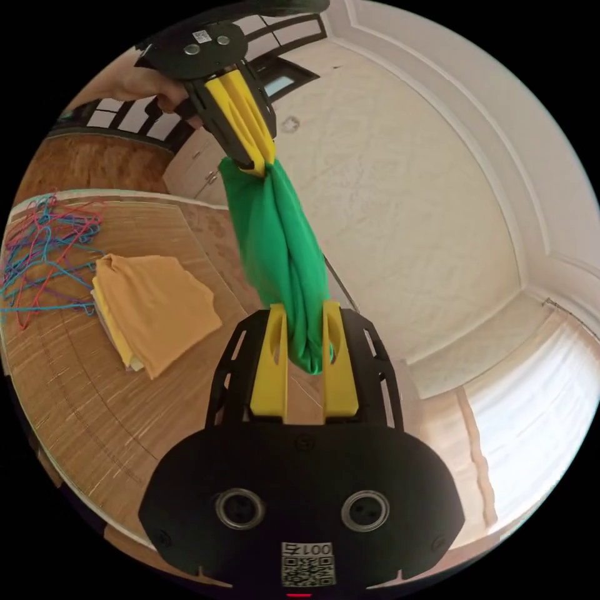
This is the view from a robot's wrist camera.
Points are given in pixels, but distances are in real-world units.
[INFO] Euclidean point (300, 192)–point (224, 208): 72.0 cm
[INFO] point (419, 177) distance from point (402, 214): 40.8 cm
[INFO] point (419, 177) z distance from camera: 110.0 cm
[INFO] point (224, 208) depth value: 112.2 cm
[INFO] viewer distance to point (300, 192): 143.8 cm
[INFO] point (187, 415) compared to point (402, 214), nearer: point (187, 415)
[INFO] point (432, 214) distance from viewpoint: 120.0 cm
